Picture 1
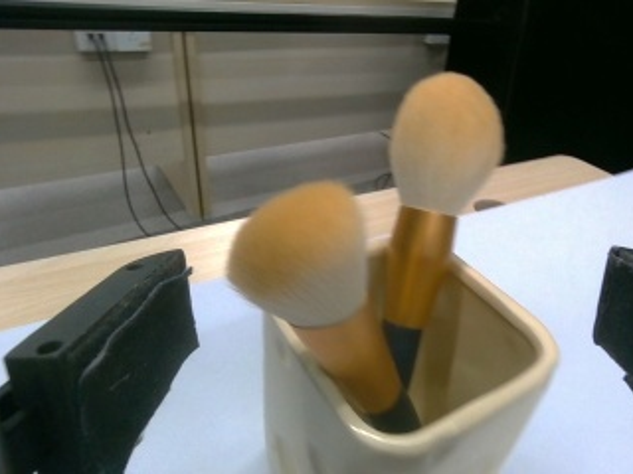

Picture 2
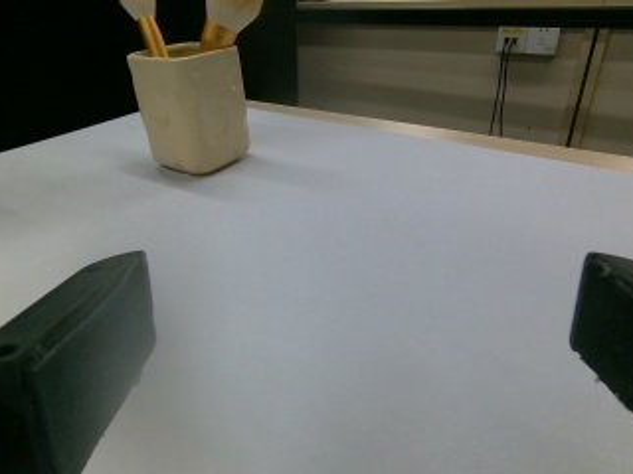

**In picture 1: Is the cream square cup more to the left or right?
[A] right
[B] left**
A

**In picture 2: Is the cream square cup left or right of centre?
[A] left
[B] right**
A

